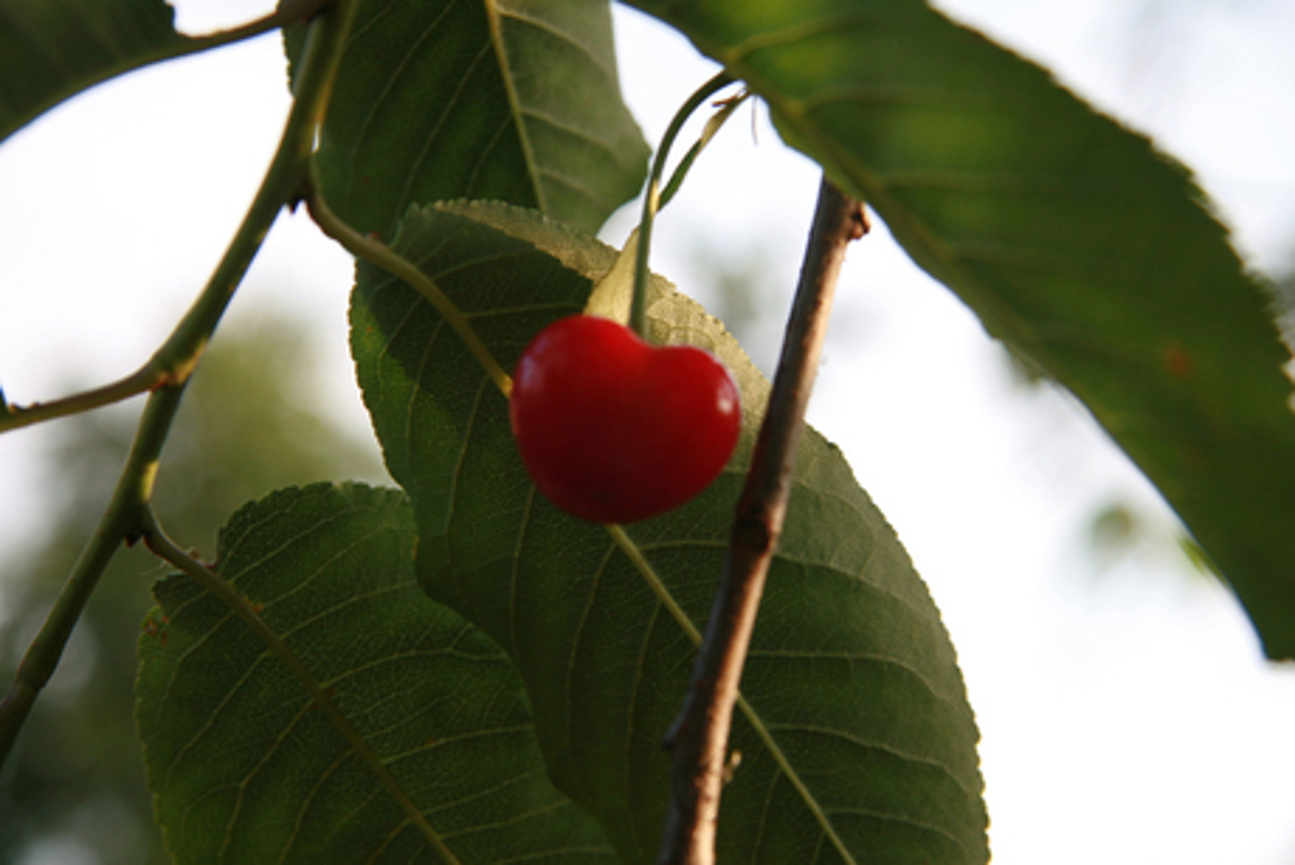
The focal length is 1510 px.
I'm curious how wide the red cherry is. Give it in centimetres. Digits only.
1.9
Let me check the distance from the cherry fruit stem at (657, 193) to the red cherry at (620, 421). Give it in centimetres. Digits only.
2.9
